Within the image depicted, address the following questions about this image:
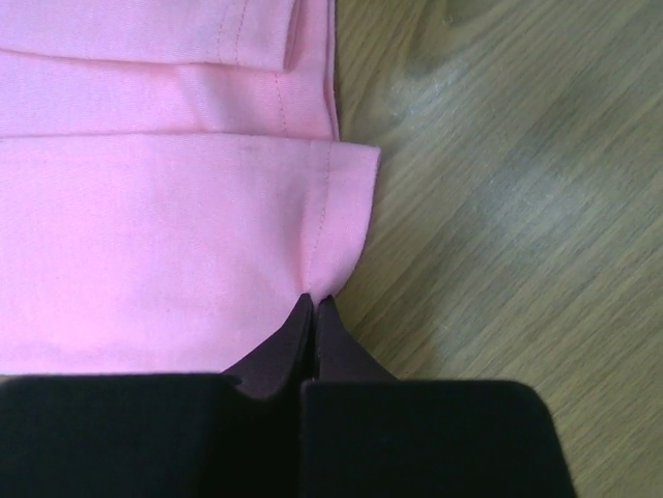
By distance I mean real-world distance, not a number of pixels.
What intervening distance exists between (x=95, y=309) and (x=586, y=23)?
0.665 feet

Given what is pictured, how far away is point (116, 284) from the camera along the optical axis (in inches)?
6.23

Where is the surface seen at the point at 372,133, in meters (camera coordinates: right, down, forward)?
(0.013, -0.042, 0.142)

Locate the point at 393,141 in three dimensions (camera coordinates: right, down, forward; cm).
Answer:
(2.0, -3.9, 14.1)

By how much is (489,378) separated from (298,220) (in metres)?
0.091

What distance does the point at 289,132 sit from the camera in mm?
143

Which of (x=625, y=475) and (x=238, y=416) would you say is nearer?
(x=238, y=416)

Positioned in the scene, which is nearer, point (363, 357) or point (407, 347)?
point (363, 357)

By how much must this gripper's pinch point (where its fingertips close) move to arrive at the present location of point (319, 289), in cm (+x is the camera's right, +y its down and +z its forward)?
(0.0, -0.3, 0.0)

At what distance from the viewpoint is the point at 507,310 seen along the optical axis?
14.4 cm

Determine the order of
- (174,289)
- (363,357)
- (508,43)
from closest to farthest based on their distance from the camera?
(363,357) < (508,43) < (174,289)

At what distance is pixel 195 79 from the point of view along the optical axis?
0.463 feet

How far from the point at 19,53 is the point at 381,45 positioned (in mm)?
133

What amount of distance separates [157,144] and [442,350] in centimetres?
12.9

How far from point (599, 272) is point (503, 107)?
2.55 inches

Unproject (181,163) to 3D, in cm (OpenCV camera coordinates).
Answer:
(-5.6, -3.3, 14.7)

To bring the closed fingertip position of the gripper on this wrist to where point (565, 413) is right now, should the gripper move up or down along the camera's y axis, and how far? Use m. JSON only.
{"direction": "down", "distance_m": 0.041}

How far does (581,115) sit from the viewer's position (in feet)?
0.430

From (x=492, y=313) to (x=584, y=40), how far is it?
9.4cm

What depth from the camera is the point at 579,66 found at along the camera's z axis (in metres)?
0.129

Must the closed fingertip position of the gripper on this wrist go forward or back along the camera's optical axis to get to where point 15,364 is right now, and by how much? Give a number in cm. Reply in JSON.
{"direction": "forward", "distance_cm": 2.0}

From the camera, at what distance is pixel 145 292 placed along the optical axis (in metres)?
0.157

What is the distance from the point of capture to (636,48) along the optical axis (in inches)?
4.96

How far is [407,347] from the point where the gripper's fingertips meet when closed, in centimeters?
3.8

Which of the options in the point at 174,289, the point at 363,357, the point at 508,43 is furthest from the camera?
the point at 174,289

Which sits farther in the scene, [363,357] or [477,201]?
[477,201]

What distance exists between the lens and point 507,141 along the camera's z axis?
5.34 inches
